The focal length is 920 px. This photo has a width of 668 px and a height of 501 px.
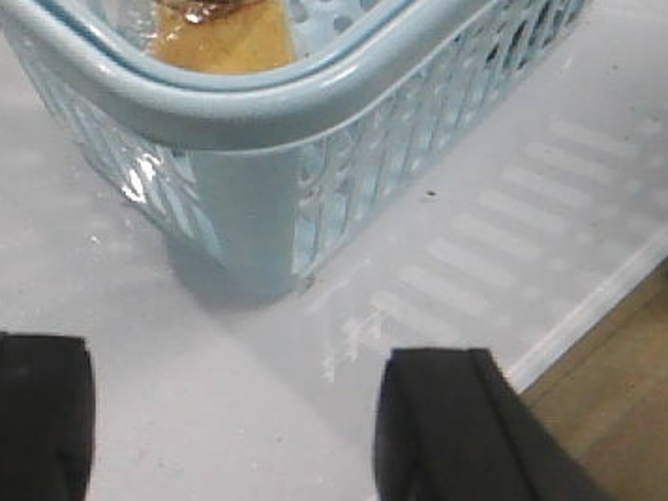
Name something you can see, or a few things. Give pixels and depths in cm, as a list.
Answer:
- bread (216, 32): 43.6 cm
- basket (209, 111): 25.0 cm

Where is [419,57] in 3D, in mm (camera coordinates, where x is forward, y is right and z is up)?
(279, 26, 58)

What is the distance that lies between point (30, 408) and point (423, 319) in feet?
1.092

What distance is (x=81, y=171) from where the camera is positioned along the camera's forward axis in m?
0.464

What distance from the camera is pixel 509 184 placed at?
45.9 cm

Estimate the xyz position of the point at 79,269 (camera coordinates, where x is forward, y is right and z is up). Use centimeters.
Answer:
(43.5, -12.2, -0.9)

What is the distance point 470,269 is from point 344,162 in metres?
0.113

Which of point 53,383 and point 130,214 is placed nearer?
point 53,383

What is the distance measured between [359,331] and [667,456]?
2.906 ft

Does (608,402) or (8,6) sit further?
(608,402)

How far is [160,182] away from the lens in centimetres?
37.9

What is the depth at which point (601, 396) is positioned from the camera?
1223 millimetres

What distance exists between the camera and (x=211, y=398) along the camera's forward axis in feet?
1.327

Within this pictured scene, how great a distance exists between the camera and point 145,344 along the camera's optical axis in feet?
1.366

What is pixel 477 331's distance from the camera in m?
0.422

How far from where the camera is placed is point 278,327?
421mm

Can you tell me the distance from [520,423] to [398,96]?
10.18 inches

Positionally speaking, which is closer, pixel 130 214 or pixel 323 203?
pixel 323 203
